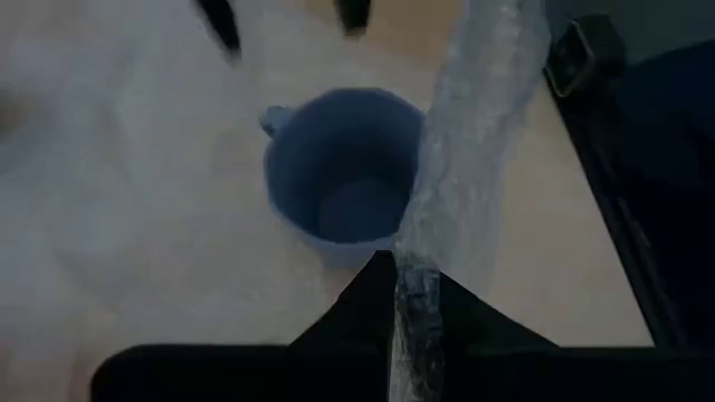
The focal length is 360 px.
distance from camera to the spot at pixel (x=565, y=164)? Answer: approximately 27.3 centimeters
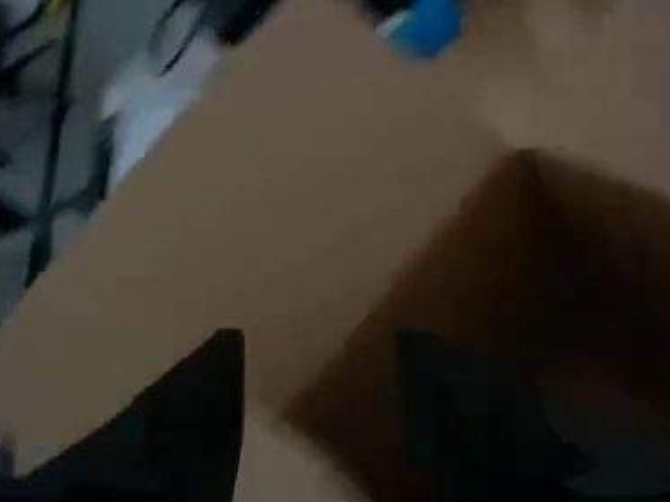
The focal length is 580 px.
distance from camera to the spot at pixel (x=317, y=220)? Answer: approximately 26.4 centimeters
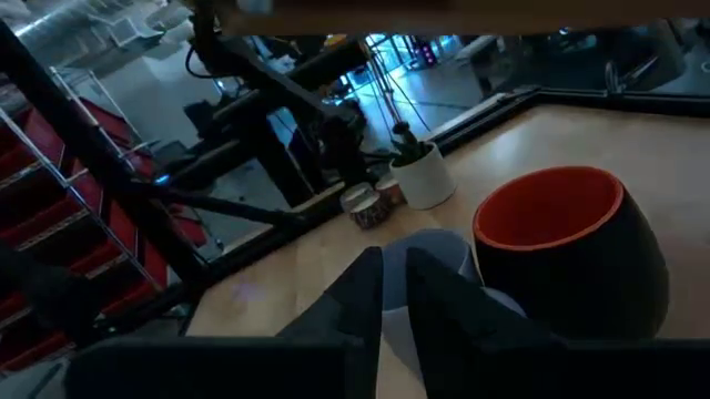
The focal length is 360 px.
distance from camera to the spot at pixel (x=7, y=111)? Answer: approximately 221.6 centimeters
